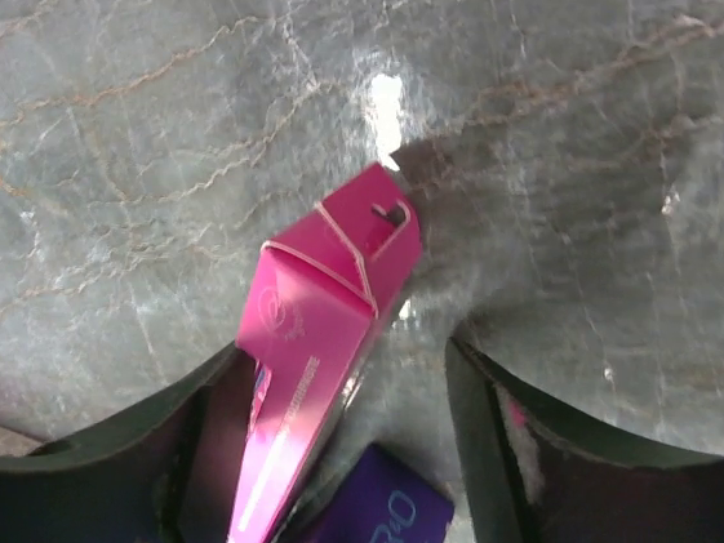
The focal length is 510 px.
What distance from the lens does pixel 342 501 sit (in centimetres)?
16.0

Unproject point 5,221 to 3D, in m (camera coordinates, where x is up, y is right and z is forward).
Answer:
(0.021, -0.152, 0.211)

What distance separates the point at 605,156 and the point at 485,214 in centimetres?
3.1

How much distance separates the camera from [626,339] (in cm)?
13.2

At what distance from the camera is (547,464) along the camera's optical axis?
0.235ft

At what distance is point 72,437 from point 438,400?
0.112 m

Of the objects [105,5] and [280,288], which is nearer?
[280,288]

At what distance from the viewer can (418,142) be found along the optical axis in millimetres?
131

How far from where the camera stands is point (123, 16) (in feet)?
0.487

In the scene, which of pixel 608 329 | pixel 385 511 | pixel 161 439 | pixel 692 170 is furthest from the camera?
pixel 385 511

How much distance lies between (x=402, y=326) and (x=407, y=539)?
68 mm

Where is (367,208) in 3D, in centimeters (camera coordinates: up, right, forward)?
(1.5, 0.1, 11.8)

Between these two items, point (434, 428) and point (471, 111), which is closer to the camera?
point (471, 111)

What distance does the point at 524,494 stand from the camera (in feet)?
0.265

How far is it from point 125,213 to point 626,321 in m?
0.166

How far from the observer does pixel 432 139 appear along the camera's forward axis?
0.426ft

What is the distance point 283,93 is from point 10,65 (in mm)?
108

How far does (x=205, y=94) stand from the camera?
149mm

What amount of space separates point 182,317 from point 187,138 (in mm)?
71

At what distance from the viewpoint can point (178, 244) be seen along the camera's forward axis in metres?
0.178

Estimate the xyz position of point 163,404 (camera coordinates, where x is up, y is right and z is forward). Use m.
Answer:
(-0.025, -0.037, 0.094)

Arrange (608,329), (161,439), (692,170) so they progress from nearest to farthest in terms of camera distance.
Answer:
(161,439), (692,170), (608,329)
